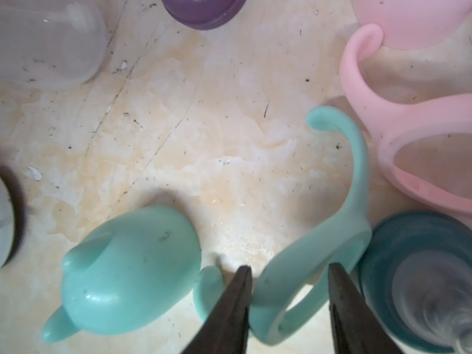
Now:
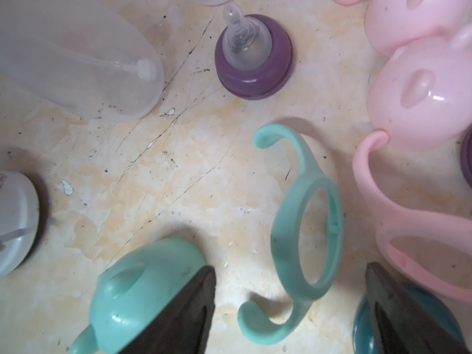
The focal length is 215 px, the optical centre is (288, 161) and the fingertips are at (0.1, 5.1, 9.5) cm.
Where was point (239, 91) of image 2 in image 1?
[193, 18]
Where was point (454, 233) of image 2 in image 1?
out of view
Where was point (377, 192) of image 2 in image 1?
[371, 95]
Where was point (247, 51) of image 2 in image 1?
out of view
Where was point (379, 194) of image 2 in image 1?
[373, 97]
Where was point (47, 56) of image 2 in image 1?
out of view
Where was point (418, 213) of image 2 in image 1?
[428, 104]
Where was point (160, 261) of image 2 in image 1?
[131, 229]
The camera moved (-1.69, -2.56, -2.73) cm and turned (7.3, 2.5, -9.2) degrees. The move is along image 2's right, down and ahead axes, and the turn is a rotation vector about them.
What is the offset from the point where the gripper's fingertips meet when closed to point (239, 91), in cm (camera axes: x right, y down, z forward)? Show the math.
Same point in image 1: (193, 18)
Lens distortion: small
Corrected for the turn = (193, 18) rotated by (-7.3, -2.5, 9.2) degrees = (210, 40)
Parallax in y = 40 - 91 = -51 px
Pixels from centre = 40 - 161 = -121 px
Depth = (focal length * move down - pixels from centre * move ahead) / parallax = (215 * (-2.56) - (-121) * (-2.73)) / (-51) = (-550.4 - 330.33) / (-51) = -880.73 / (-51) = 17.3 cm
Right of the camera: about -3.9 cm
Down from the camera: about -5.2 cm
From the fingertips = (right, down, depth) - fingertips = (-3.9, -5.2, 17.3) - (0.1, 5.1, 9.5) = (-4.0, -10.3, 7.8) cm
Would closing now pinch that exact spot? no
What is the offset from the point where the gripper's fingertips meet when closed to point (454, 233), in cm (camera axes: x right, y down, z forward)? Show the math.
Same point in image 1: out of view, so can't triangulate
Depth: about 9.7 cm
Right of the camera = (x - centre x) * depth / focal length = (454 - 288) * 9.7 / 215 = 7.5 cm
Down from the camera = (y - centre y) * depth / focal length = (233 - 161) * 9.7 / 215 = 3.2 cm
From the fingertips = (right, down, depth) - fingertips = (7.5, 3.2, 9.7) - (0.1, 5.1, 9.5) = (7.4, -1.9, 0.2) cm
Would closing now pinch that exact spot? no
